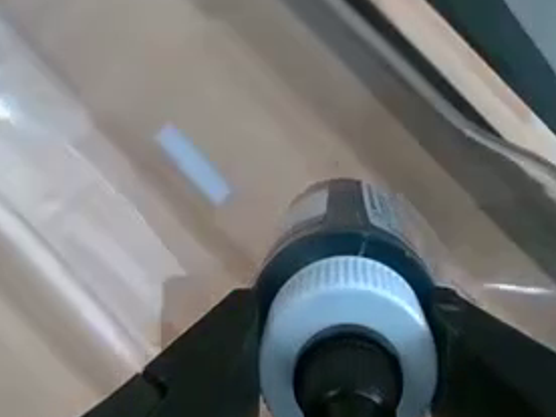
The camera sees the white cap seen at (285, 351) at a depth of 0.092 meters.
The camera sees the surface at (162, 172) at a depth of 0.274 meters.
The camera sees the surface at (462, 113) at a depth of 0.271 meters.
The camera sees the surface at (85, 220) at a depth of 0.273 meters.
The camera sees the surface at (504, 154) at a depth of 0.269 meters.
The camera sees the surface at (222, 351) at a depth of 0.080 meters.
